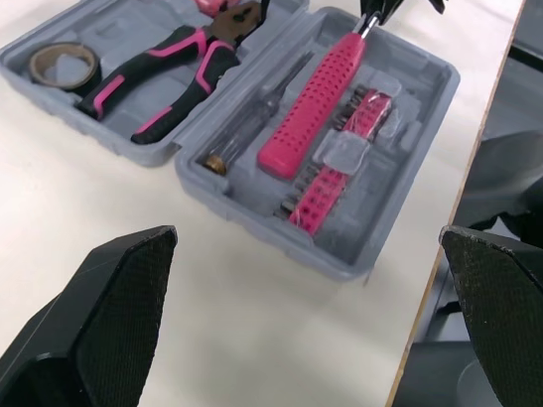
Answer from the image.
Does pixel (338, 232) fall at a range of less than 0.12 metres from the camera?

nope

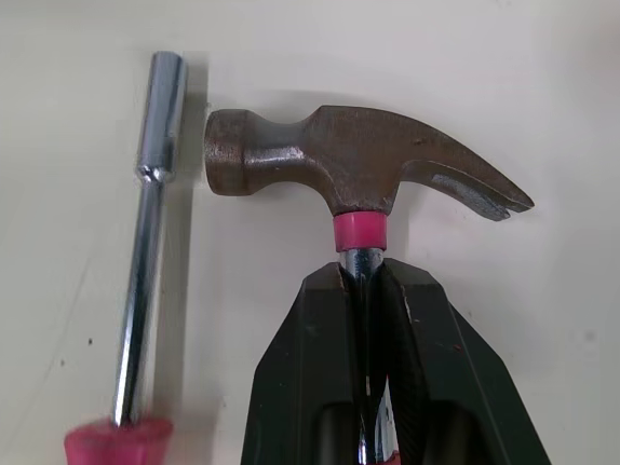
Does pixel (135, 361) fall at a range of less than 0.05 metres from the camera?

nope

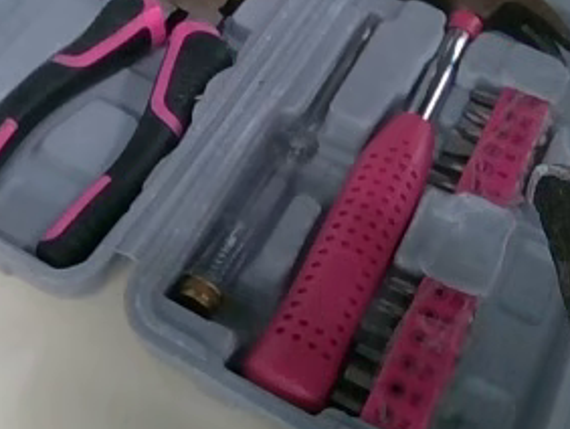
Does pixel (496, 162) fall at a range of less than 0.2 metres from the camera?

nope

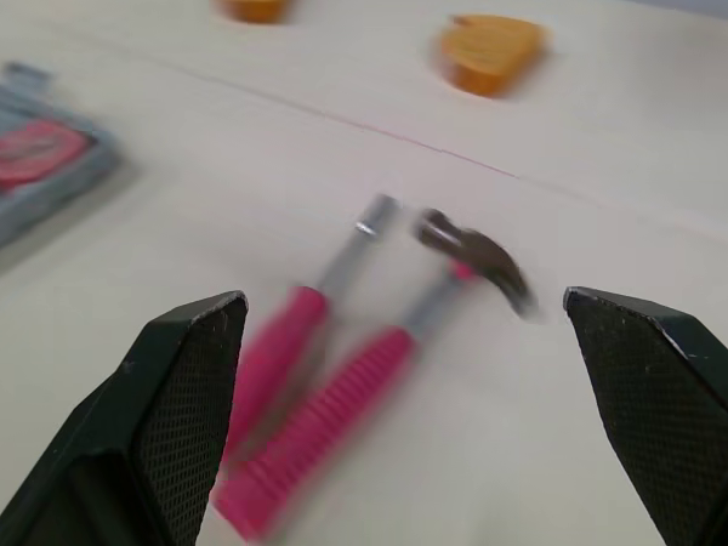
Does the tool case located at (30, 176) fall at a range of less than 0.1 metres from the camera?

nope

